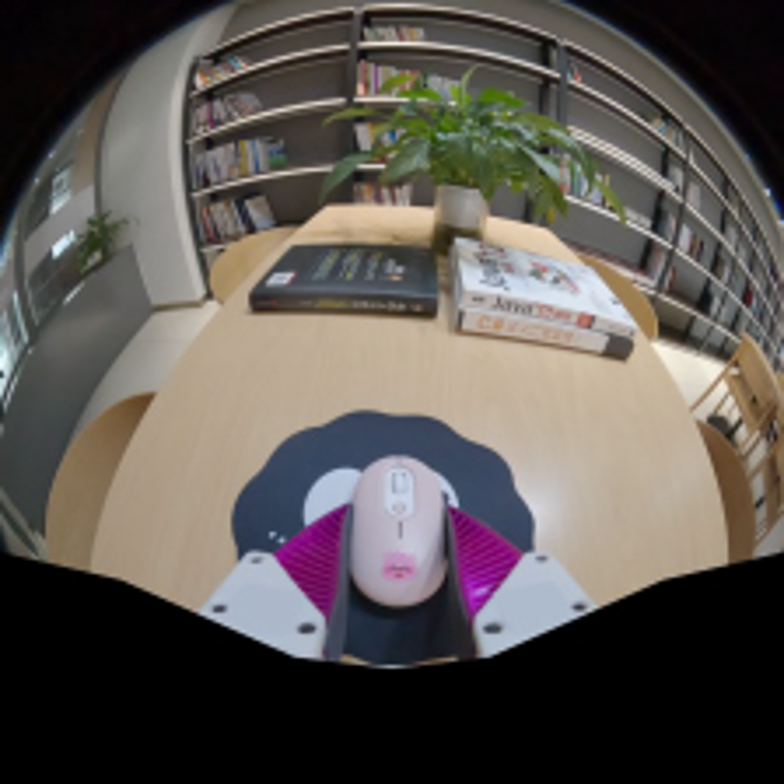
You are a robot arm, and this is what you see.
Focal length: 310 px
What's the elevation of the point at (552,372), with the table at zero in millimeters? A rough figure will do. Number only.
0
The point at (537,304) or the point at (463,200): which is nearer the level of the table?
point at (537,304)
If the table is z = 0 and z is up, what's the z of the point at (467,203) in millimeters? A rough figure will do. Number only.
108
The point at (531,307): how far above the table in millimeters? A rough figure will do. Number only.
44
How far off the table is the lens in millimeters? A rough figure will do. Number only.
210
